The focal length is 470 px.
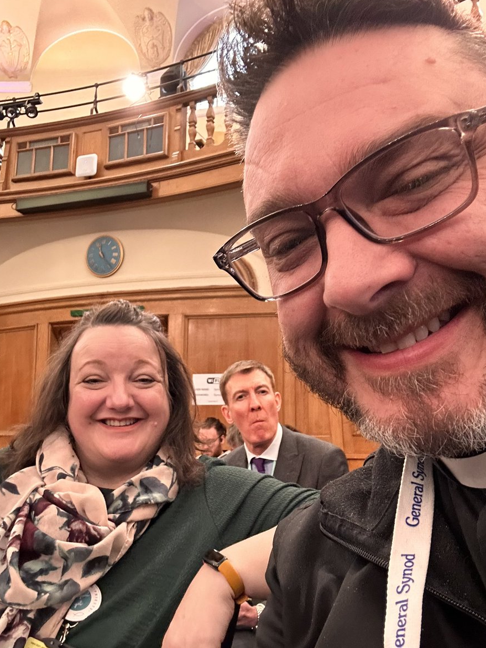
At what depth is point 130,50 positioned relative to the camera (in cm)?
915

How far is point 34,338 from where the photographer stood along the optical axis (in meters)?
5.96

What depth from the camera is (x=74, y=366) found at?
1.55 meters

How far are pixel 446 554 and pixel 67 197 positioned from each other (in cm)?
587

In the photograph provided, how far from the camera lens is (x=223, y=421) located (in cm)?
525

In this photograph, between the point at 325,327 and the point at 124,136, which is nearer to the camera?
the point at 325,327

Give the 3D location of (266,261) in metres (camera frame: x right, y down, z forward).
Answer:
(0.04, -0.11, 0.80)

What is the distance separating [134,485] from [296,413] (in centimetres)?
382

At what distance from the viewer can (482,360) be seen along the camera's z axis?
54 cm

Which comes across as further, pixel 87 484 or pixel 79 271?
pixel 79 271

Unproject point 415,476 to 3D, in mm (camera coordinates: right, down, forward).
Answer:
(230, 203, 626)

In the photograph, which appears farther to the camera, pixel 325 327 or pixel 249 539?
pixel 249 539

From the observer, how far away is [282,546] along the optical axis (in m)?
0.81

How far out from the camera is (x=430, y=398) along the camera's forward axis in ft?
1.79

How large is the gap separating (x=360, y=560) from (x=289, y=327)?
0.35 meters

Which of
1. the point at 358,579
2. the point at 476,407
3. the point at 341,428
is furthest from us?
the point at 341,428

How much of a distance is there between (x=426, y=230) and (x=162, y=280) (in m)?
5.17

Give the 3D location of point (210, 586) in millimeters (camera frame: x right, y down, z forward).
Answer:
(-68, 549, 983)

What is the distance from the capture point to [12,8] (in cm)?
837

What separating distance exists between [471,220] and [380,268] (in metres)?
0.12

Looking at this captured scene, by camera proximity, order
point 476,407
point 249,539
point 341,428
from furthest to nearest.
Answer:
point 341,428
point 249,539
point 476,407

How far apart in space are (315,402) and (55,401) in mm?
3732

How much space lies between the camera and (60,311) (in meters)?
5.88
